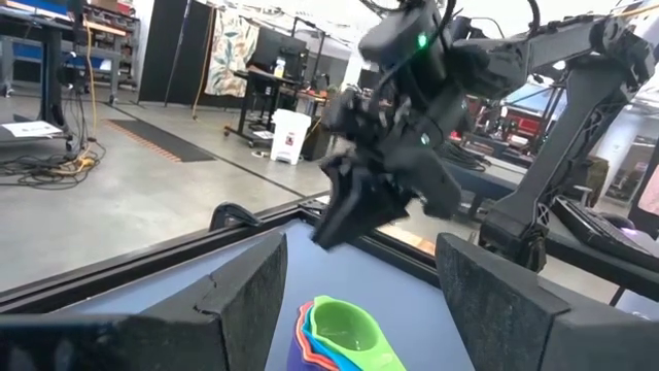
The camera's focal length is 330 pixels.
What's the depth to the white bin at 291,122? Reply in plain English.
The white bin at 291,122 has a depth from the camera of 397.6 cm.
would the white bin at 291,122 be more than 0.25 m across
Yes.
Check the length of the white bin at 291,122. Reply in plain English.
The object referred to as the white bin at 291,122 is roughly 59.4 cm long.
